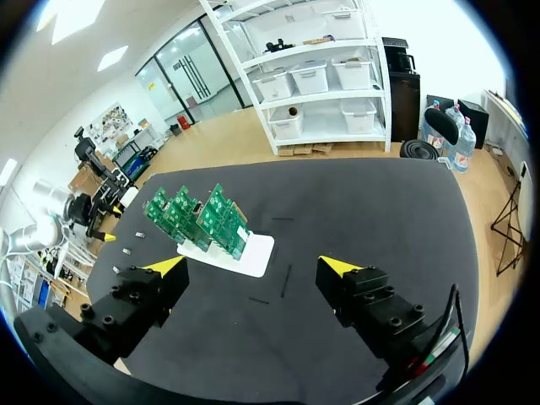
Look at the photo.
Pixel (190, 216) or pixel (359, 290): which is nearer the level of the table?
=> Pixel (190, 216) is lower.
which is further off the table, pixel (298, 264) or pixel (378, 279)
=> Pixel (378, 279) is higher.
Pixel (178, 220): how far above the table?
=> Its height is 4.7 in.
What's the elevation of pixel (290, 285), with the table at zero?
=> Its height is 0.0 in.
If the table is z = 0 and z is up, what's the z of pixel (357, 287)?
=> Its height is 7.5 in.
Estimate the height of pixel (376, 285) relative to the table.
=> Its height is 7.3 in.
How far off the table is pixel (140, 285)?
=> Its height is 9.1 in.
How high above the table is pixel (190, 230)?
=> Its height is 3.4 in.
